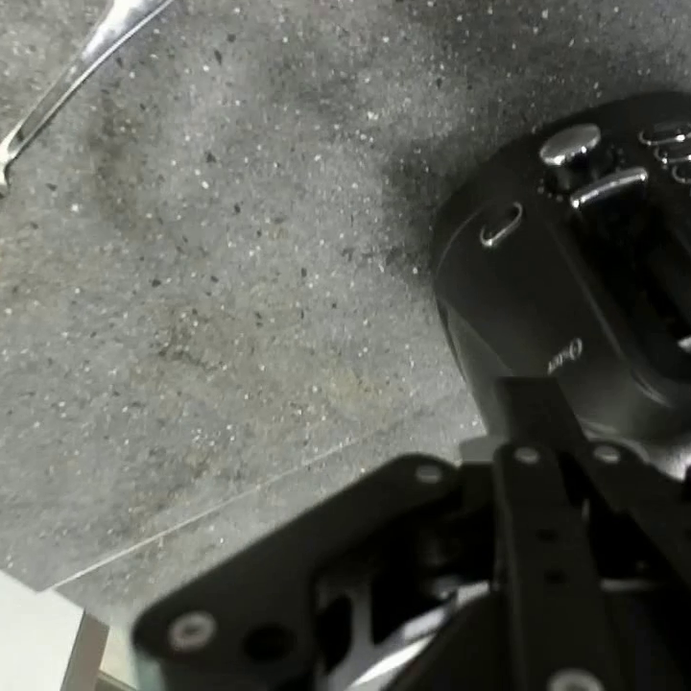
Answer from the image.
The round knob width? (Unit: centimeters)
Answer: 2.0
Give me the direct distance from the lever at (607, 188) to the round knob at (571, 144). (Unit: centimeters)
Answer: 2.3
